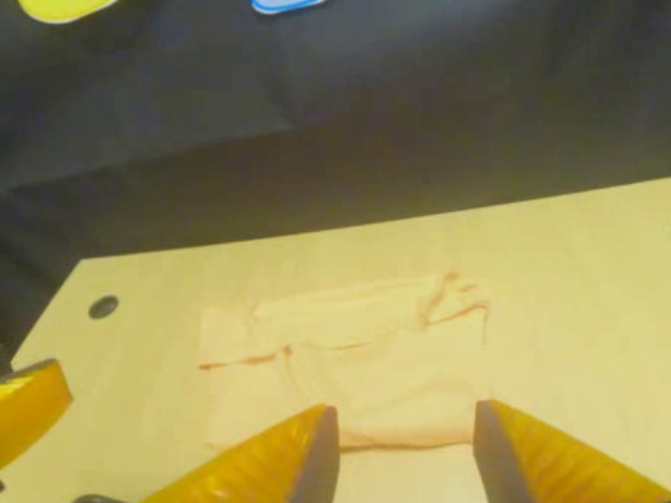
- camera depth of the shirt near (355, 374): 18.3 in.
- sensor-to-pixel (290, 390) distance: 18.6 in.
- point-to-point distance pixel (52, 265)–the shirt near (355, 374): 30.5 in.
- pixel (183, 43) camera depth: 22.7 in.
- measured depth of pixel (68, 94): 25.4 in.
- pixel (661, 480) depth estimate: 10.5 in.
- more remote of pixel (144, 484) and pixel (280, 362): Pixel (280, 362).
